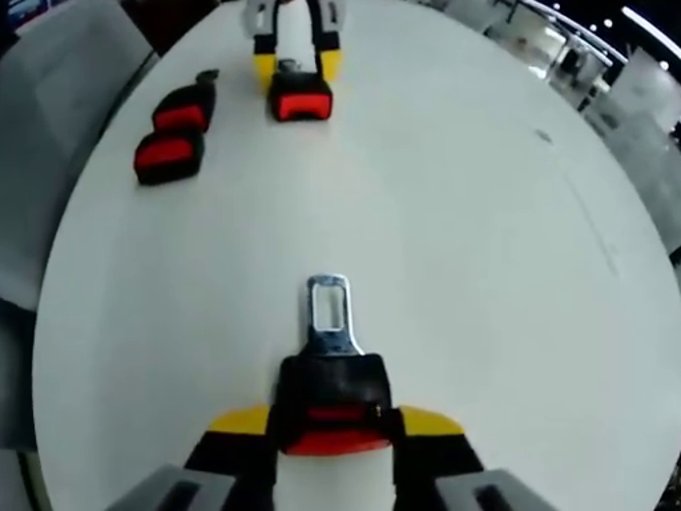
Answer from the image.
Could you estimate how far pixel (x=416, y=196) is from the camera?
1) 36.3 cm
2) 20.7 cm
2)
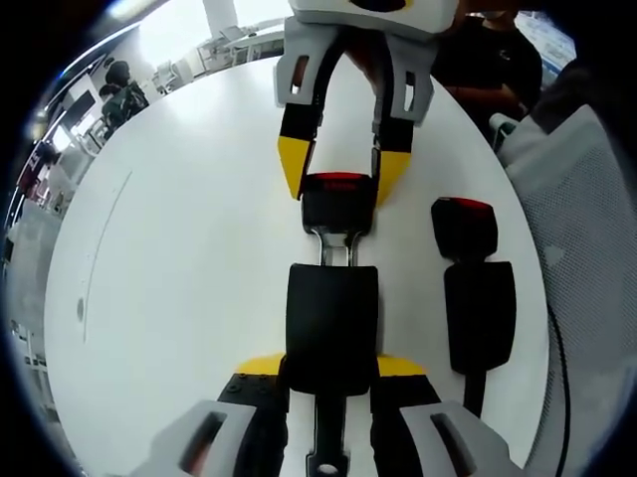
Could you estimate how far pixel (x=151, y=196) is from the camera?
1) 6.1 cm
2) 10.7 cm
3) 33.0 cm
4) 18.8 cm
4)
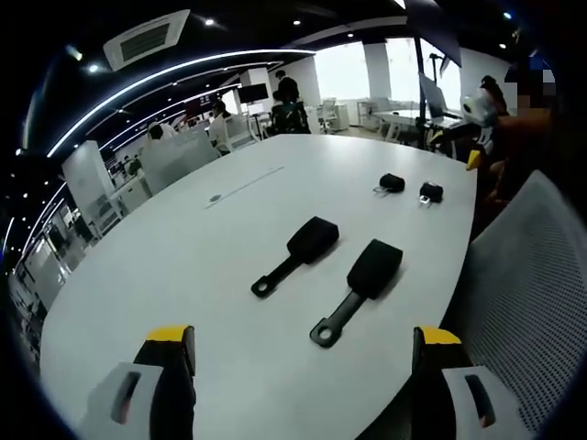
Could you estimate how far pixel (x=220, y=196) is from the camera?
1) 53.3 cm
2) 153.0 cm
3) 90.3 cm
1)
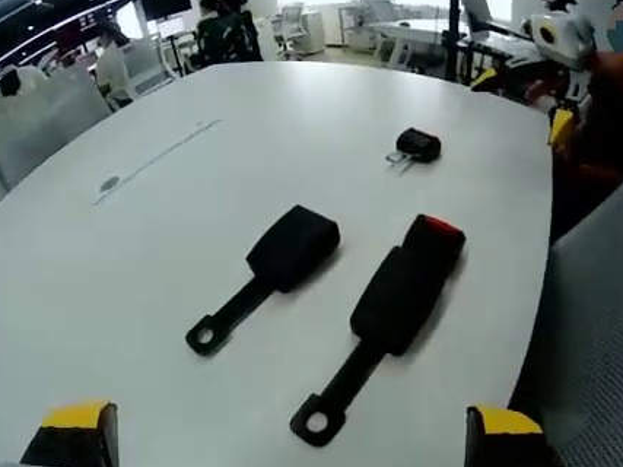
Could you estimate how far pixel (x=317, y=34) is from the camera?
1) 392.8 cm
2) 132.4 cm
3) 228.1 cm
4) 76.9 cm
1)
